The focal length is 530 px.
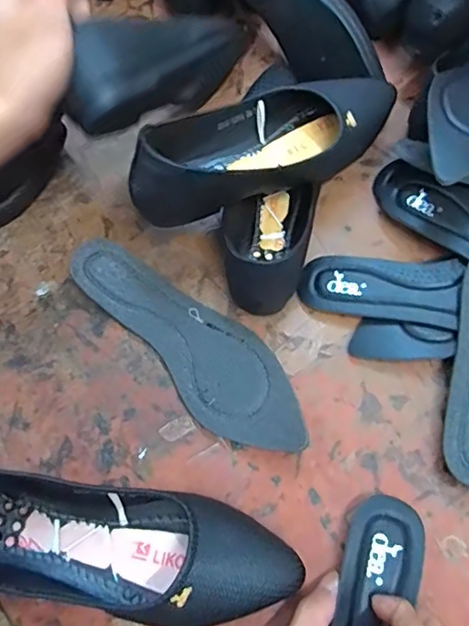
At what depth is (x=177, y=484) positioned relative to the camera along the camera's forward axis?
40.0cm

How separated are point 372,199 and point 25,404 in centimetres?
35.0

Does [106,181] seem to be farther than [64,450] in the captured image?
Yes

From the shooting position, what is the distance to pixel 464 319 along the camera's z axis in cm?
41.1

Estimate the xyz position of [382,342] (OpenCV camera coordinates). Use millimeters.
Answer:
(121, 24, 429)

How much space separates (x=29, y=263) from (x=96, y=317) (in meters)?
0.09

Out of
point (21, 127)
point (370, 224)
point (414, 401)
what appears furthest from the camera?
point (370, 224)

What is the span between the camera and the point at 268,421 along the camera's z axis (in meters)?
0.40

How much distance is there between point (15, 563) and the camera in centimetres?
37.7

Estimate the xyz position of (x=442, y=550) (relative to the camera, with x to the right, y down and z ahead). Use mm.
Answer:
(146, 166, 372)

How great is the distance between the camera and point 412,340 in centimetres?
42.3

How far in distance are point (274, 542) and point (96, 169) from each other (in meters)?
0.37

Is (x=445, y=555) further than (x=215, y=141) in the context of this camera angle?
No

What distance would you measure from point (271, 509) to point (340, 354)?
13.2 centimetres

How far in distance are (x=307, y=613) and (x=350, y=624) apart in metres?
0.03

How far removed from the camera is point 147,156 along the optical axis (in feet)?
1.24

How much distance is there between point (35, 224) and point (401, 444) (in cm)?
37.4

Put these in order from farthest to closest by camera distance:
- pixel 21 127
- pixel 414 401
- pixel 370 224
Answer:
pixel 370 224 → pixel 414 401 → pixel 21 127

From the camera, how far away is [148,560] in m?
0.38

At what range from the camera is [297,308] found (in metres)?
0.45

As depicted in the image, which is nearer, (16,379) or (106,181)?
(16,379)

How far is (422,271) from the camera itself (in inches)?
17.13

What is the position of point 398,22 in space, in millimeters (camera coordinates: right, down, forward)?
(171, -303, 547)
